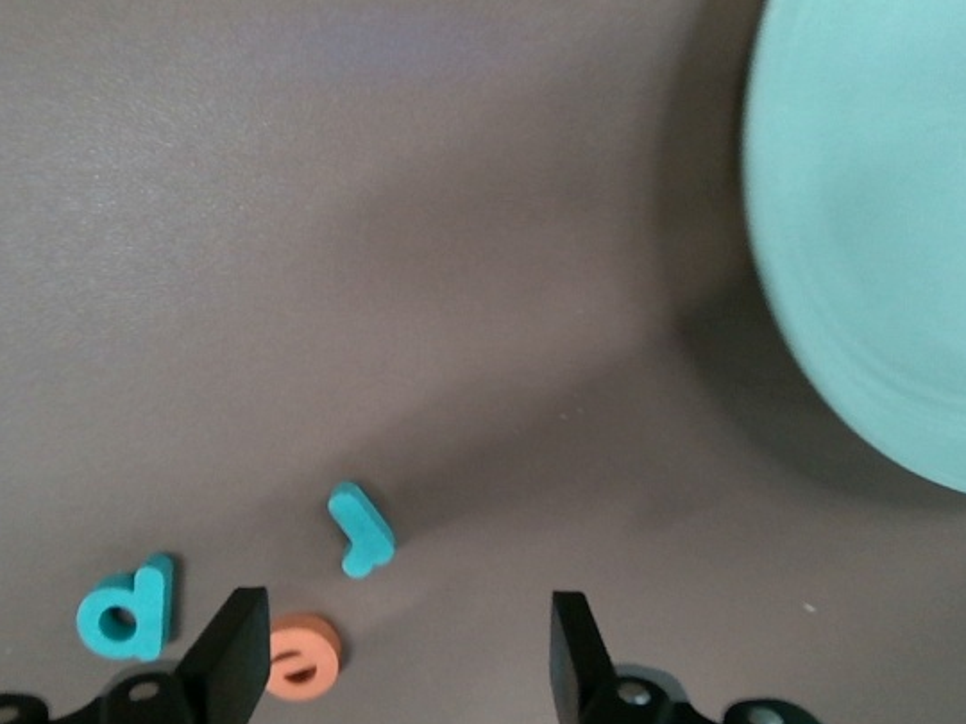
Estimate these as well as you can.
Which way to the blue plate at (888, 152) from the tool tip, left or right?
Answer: right
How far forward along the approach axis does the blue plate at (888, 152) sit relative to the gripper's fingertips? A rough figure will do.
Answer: 3 cm
